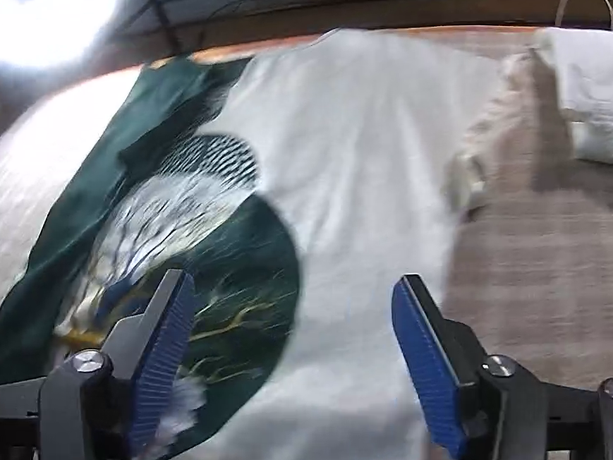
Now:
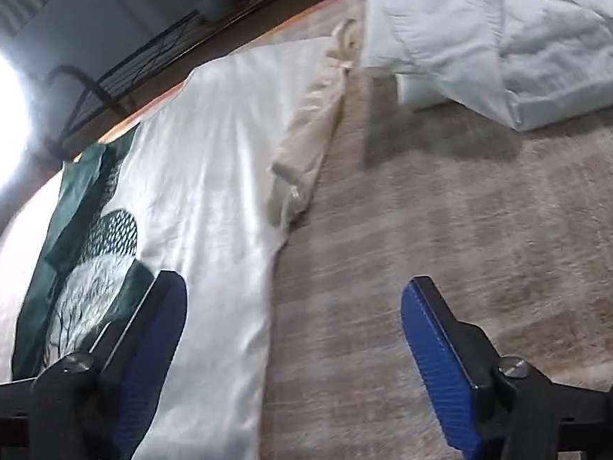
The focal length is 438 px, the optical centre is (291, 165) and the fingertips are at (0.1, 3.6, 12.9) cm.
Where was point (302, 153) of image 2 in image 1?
[491, 156]
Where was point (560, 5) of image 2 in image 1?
out of view
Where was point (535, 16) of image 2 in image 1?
out of view
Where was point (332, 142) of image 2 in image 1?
[505, 155]
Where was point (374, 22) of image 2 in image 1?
[567, 73]
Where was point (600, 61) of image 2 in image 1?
out of view
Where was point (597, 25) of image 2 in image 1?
out of view
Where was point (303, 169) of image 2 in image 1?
[491, 170]
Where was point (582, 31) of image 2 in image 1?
out of view
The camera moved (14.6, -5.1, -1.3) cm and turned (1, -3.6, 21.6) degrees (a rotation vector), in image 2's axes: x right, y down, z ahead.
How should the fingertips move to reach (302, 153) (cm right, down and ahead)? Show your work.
In image 1: (491, 156)
Lens distortion: significant, but it mostly cancels in the depth
Without the rotation = (491, 156) rotated by (-1, 3.6, -21.6) degrees = (508, 83)
Shift in x = 508 - 302 = 206 px
Pixels from centre = 508 - 291 = 217 px
Depth = (focal length · move right - pixels from centre · move ahead) / shift = (438 · 14.6 - 217 · (-1.3)) / 206 = (6394.8 - (-282.1)) / 206 = 6676.9 / 206 = 32.4 cm
Right of the camera = (x - centre x) · depth / focal length = (302 - 291) · 32.4 / 438 = 0.8 cm
Down from the camera = (y - centre y) · depth / focal length = (153 - 165) · 32.4 / 438 = -0.9 cm
Offset = (right, down, depth) - fingertips = (0.8, -0.9, 32.4) - (0.1, 3.6, 12.9) = (0.7, -4.5, 19.5) cm
Would the fingertips close on that exact spot? no
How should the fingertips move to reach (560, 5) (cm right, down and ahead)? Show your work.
In image 1: out of view, so can't triangulate
Depth by eye ≈ 23.8 cm
Right of the camera ≈ 18.0 cm
Down from the camera ≈ -10.7 cm
Offset = (right, down, depth) - fingertips = (18.0, -10.7, 23.8) - (0.1, 3.6, 12.9) = (17.9, -14.3, 10.9) cm
Would the fingertips close on that exact spot? no
